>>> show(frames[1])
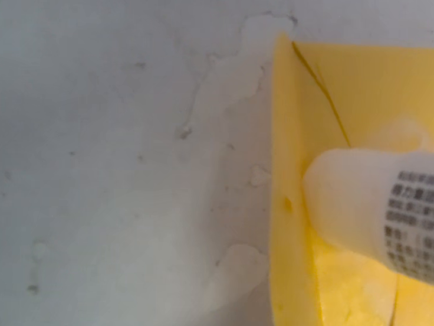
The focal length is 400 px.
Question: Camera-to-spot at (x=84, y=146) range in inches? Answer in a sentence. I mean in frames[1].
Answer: Its depth is about 3.7 inches.

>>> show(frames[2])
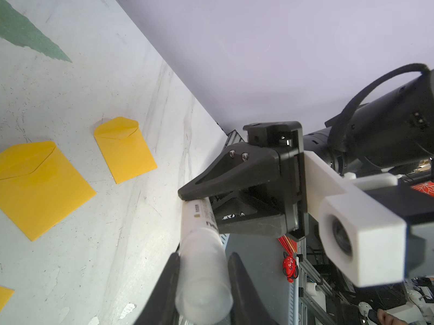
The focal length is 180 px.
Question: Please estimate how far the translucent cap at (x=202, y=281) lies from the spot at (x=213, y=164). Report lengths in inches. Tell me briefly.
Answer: Around 4.7 inches, point to point.

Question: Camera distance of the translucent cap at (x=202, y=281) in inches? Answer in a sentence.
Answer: The translucent cap at (x=202, y=281) sits about 2.8 inches away.

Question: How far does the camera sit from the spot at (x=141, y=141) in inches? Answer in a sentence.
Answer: I'd say 17.9 inches.

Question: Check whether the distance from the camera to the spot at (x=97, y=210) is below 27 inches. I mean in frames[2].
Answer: Yes.

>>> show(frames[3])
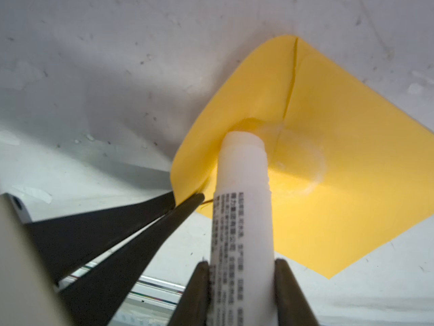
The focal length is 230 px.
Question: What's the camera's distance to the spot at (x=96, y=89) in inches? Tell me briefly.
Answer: Estimated at 4.5 inches.

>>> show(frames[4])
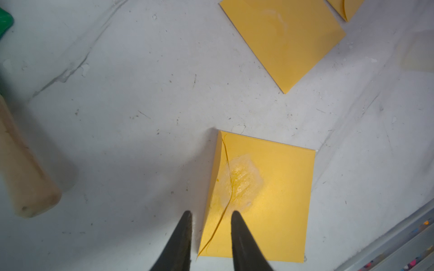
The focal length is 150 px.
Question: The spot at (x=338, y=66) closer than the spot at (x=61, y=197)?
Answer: No.

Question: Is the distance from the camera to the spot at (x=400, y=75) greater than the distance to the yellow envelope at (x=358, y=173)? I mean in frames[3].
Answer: No.

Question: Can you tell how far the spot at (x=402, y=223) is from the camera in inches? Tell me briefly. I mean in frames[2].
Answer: Roughly 3.2 inches.

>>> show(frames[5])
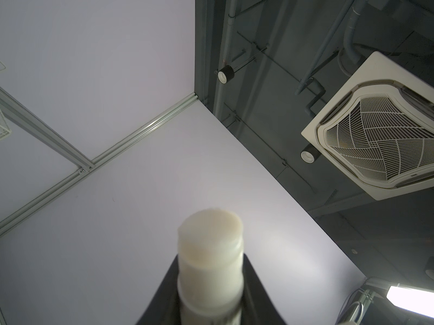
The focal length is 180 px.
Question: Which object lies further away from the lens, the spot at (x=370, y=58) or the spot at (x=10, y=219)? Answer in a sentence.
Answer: The spot at (x=370, y=58) sits farther back.

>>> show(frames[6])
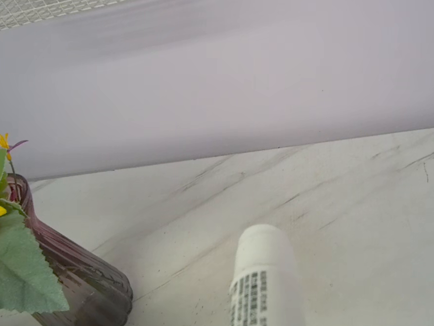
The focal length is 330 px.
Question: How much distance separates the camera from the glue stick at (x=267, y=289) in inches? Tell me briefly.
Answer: Estimated at 3.8 inches.

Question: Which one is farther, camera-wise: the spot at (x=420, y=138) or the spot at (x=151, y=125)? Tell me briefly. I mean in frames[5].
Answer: Looks like the spot at (x=420, y=138).

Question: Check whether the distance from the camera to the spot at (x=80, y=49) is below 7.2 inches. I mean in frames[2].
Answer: No.

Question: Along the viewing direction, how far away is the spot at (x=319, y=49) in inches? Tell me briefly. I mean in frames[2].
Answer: Somewhere near 21.4 inches.

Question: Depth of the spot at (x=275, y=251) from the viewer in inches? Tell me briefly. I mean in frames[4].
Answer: Maybe 6.0 inches.

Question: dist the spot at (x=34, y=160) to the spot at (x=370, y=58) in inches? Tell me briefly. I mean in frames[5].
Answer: Estimated: 74.8 inches.

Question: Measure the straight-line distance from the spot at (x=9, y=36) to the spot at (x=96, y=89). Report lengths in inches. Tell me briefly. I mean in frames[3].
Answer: Close to 1.6 inches.

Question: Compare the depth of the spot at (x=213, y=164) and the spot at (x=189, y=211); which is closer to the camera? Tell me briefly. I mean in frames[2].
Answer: Should be the spot at (x=189, y=211).

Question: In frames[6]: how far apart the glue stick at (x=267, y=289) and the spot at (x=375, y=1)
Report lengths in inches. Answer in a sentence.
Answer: It's about 18.0 inches.

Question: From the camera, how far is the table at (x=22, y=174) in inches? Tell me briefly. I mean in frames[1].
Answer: 3.6 inches, roughly.

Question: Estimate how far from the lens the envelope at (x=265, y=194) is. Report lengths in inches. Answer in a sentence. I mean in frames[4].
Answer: I'd estimate 6.0 inches.

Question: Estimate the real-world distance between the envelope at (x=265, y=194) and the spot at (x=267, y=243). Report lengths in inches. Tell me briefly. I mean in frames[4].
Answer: Close to 1.8 inches.

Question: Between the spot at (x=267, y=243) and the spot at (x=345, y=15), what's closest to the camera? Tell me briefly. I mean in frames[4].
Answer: The spot at (x=267, y=243), I think.

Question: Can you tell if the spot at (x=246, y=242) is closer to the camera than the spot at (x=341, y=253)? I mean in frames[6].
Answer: Yes.

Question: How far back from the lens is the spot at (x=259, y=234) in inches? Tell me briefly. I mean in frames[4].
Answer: Somewhere near 5.9 inches.

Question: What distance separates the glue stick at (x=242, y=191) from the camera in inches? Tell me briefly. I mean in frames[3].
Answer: Somewhere near 3.6 inches.

